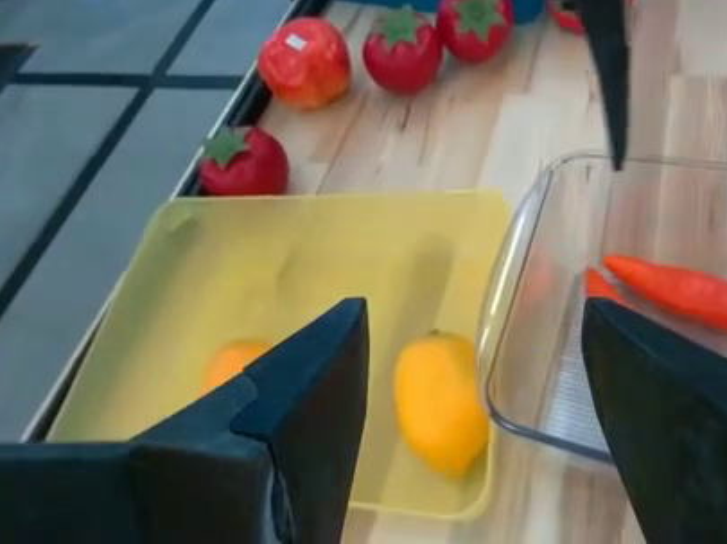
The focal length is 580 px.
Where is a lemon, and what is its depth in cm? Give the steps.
Location: (440, 401)
Edge pixels: (425, 336), (453, 479)
Span in the image = √((453 - 425)² + (479 - 336)²) = 146 px
Real span ≈ 7.8 cm
Distance from the camera = focal length × real span / span in the image = 580 × 7.8 / 146 = 31.0 cm
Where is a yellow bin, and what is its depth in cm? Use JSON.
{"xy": [309, 257], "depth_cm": 44.0}
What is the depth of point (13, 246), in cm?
178.2
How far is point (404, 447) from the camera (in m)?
0.348
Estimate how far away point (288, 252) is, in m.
0.444
